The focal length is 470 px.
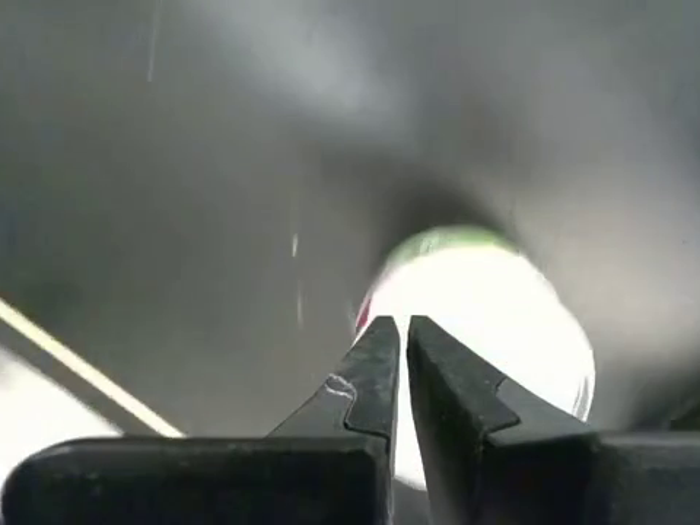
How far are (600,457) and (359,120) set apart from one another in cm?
18.2

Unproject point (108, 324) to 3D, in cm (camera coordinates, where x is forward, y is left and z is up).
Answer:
(26.1, 13.1, -3.4)

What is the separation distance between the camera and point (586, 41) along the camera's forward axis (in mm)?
176

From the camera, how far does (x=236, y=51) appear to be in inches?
7.86

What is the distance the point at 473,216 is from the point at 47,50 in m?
0.204

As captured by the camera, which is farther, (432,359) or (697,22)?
(697,22)

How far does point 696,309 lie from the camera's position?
0.664ft

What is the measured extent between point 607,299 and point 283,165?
0.157m

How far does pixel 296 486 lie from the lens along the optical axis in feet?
0.116

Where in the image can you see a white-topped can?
[493, 328]

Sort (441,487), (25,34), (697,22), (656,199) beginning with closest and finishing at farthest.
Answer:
(441,487)
(697,22)
(656,199)
(25,34)

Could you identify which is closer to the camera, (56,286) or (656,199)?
(656,199)

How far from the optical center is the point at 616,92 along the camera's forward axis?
0.590ft

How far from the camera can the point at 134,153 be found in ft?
0.733

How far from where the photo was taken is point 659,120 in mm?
180

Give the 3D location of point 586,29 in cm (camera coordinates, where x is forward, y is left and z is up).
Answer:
(17.5, -9.0, 8.8)

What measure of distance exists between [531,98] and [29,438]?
0.344 m

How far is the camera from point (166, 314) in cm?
25.2
